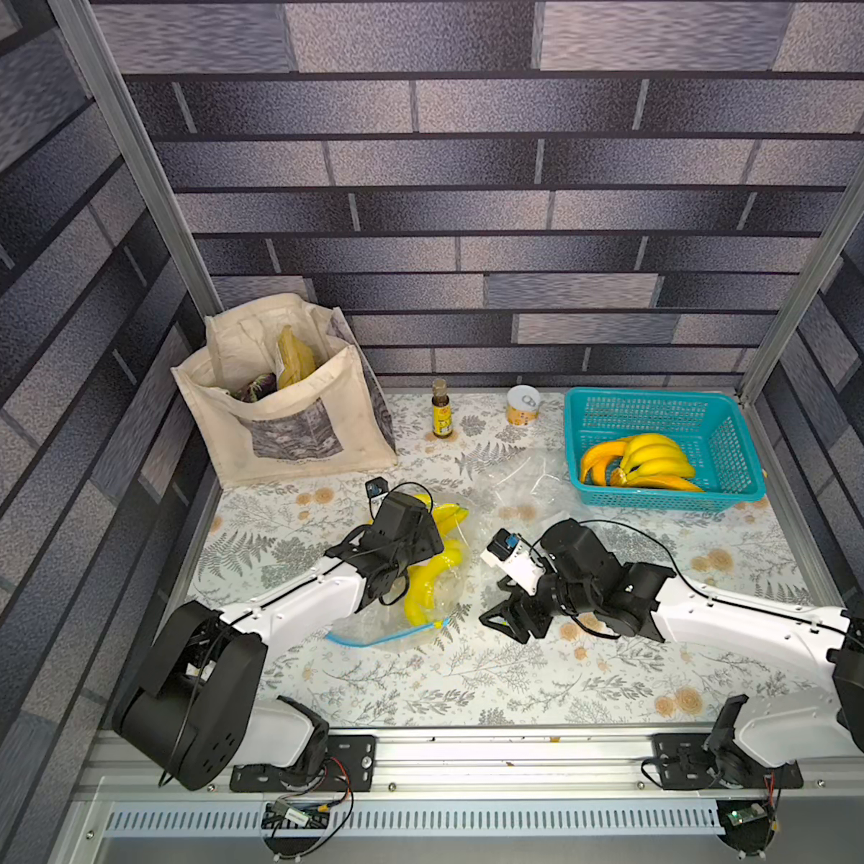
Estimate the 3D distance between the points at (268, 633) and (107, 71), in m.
0.827
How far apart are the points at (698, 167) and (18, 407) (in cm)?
106.0
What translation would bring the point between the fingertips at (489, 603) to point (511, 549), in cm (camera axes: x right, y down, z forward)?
2.8, -10.1, -8.7
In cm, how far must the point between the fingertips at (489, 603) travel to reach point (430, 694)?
17.5
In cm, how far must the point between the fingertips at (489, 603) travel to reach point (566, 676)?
18.2
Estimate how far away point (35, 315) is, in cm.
65.6
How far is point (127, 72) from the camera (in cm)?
77.2
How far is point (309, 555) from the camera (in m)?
0.969
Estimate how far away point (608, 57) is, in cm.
77.0
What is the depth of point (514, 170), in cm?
89.2
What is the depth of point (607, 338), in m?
1.165
